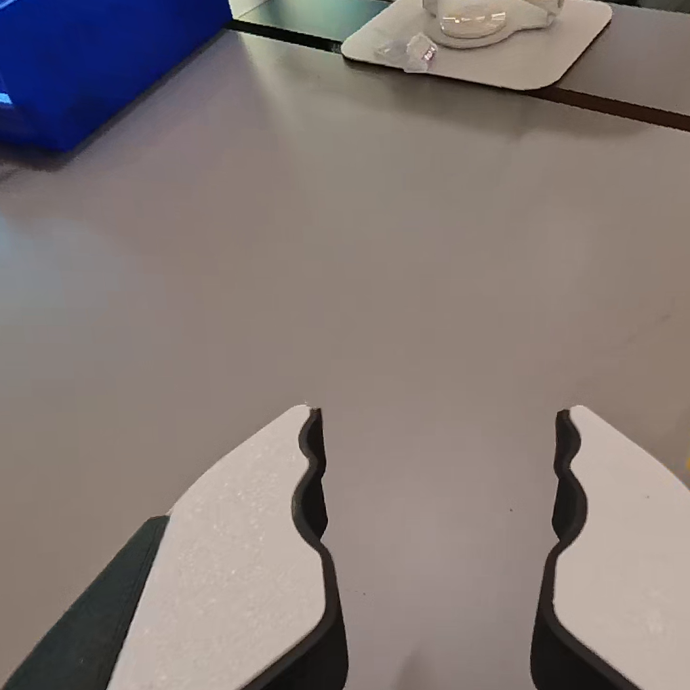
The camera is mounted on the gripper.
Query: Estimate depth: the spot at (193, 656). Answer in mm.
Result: approx. 66mm
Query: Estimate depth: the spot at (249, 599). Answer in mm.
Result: approx. 74mm
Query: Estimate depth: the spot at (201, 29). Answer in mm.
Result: approx. 657mm
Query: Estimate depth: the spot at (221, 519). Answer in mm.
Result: approx. 91mm
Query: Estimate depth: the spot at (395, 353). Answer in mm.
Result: approx. 315mm
